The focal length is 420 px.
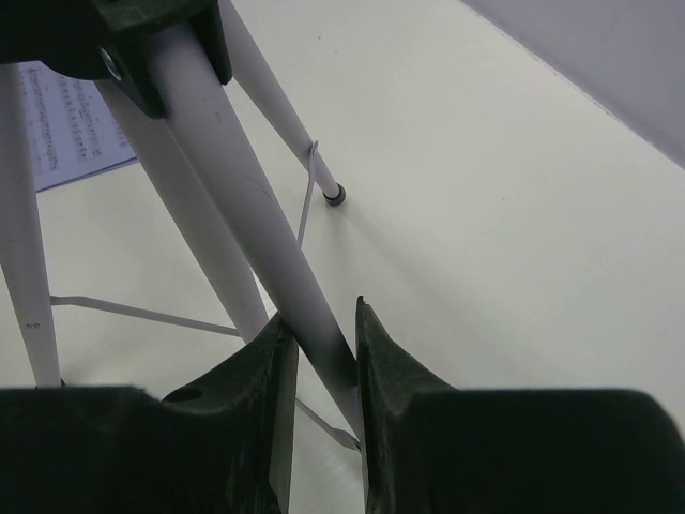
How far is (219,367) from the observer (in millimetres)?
92

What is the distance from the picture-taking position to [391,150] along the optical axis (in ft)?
1.414

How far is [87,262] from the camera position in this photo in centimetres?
36.2

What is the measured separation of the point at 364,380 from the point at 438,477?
0.069 m

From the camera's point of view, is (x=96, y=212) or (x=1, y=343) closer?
(x=1, y=343)

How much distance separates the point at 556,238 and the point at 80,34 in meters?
0.393

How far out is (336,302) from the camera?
350 mm

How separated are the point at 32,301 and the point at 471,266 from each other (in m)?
0.311

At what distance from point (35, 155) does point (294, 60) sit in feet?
0.964

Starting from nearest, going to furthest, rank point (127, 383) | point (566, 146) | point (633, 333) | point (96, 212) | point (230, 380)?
point (230, 380), point (127, 383), point (633, 333), point (96, 212), point (566, 146)

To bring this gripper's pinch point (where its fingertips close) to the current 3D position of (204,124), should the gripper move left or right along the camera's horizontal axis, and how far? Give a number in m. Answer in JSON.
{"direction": "left", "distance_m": 0.021}

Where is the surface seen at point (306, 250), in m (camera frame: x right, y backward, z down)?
(-0.034, -0.373, -0.008)

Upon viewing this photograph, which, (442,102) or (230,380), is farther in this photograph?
(442,102)

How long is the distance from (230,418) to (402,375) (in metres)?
0.038

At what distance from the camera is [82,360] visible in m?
0.322

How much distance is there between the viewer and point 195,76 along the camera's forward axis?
0.078 m

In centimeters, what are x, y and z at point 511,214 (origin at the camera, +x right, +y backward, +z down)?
(15.6, -39.6, -4.2)

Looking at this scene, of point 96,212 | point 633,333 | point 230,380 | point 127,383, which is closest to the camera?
point 230,380

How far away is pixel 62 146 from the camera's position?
424mm

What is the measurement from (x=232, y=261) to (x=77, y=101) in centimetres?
42.2

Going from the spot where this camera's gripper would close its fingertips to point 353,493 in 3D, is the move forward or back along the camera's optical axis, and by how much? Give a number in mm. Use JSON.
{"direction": "forward", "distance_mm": 134}

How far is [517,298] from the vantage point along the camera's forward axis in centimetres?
35.5

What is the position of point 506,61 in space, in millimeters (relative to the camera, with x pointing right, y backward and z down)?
(194, -502, -238)

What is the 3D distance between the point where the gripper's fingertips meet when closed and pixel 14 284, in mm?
122

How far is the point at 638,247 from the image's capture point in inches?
15.03

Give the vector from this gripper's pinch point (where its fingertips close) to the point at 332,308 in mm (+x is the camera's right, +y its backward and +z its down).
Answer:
(-5, -198, 21)

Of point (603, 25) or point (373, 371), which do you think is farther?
point (603, 25)
